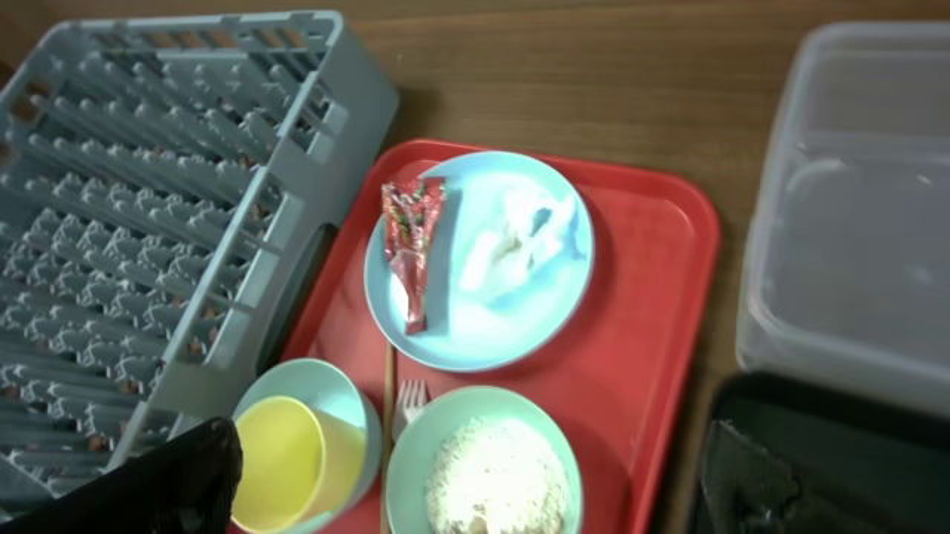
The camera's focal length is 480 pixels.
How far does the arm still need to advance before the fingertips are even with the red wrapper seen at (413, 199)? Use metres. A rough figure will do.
Around 0.32 m.
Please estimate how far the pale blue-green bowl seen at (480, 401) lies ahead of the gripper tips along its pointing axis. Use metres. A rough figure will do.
Around 0.18 m.
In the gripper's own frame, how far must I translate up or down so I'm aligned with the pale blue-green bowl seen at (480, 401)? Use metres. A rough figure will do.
0.14 m down.
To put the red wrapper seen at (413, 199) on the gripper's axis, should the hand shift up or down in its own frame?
Down.
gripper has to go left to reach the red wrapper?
Yes.
